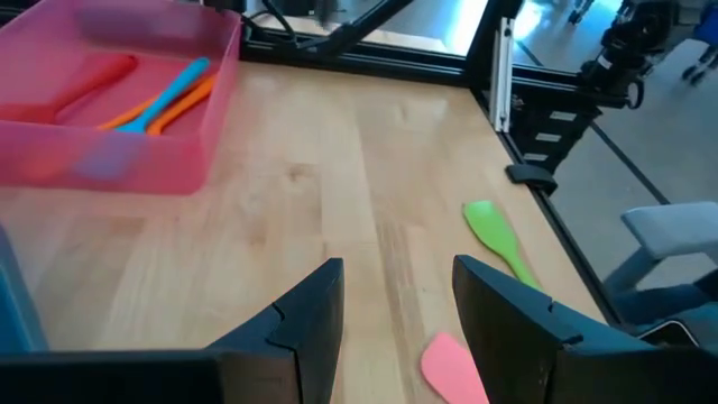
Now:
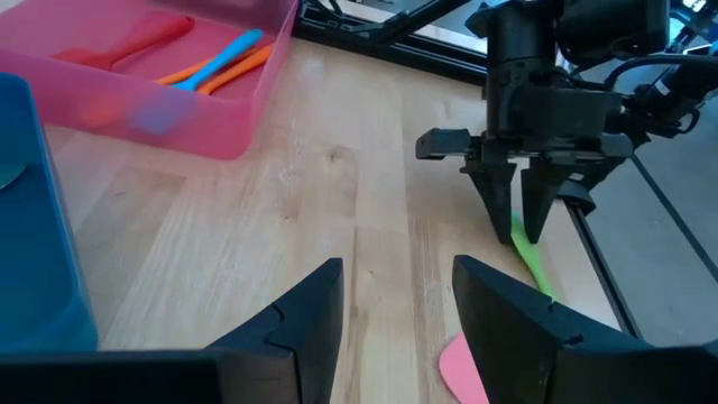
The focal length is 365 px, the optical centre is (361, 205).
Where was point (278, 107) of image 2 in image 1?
[233, 133]
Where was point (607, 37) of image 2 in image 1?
moved
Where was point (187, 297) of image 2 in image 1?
[159, 341]
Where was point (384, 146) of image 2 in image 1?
[344, 157]
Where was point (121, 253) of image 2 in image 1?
[84, 306]
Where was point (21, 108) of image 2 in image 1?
out of view
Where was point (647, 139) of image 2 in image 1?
[599, 112]
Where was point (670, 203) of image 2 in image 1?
[637, 168]
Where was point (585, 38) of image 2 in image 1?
moved
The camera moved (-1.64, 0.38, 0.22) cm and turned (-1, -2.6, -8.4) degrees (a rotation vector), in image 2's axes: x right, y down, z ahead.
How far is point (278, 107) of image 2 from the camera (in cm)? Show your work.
In image 1: (233, 133)
Lens distortion: small
With the camera's turn undone = (233, 133) rotated by (1, 2.6, 8.4) degrees = (263, 111)
Shift in x = 263 − 278 = -15 px
Pixels from centre = 263 − 361 = -98 px
Depth = (focal length × move right − pixels from centre × move ahead) ÷ shift = (365 × (-1.64) − (-98) × 0.22) ÷ (-15) = (-598.6 − (-21.56)) ÷ (-15) = -577.04 ÷ (-15) = 38.5 cm
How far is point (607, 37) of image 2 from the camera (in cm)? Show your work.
In image 1: it moved, so can't triangulate
Depth ≈ 25.6 cm
